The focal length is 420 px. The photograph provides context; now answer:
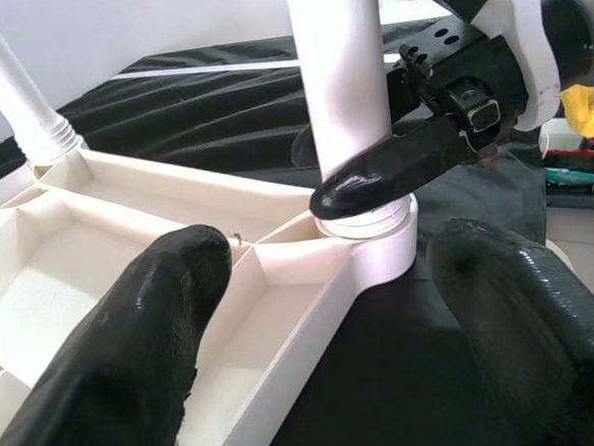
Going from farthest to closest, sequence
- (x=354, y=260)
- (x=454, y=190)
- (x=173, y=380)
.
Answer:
(x=454, y=190)
(x=354, y=260)
(x=173, y=380)

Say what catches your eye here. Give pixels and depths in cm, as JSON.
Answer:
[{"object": "leg", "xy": [338, 71], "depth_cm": 18.0}]

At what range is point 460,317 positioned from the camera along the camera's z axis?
0.090 meters

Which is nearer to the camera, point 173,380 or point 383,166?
point 173,380

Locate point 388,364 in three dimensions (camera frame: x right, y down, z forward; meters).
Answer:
(0.044, 0.068, 0.199)

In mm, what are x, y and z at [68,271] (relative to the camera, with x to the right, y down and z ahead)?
(-157, 34, 285)

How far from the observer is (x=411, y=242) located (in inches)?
9.45

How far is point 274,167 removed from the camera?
0.366 metres

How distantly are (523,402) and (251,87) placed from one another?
0.480m

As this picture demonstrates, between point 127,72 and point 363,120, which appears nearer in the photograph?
point 363,120

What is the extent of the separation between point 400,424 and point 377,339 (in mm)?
44

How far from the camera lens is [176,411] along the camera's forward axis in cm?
7.1

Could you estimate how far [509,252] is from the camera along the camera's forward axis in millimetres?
73

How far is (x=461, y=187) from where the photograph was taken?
28.7cm

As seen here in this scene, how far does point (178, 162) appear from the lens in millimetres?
391

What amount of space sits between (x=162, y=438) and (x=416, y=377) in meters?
0.148

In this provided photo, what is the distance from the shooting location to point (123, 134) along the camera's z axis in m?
0.461

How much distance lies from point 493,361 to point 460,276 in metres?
0.018
